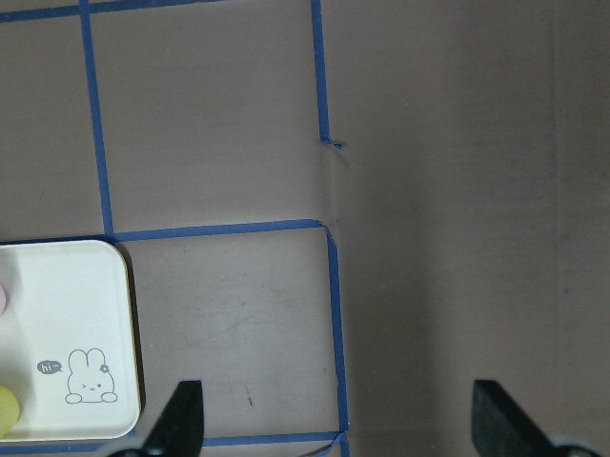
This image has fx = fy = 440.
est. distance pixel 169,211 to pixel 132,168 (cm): 6.0
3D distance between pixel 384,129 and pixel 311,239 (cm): 14.0
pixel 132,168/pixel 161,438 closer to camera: pixel 161,438
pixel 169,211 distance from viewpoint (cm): 47.9
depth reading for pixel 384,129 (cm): 46.2
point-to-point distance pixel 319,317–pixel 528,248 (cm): 23.4
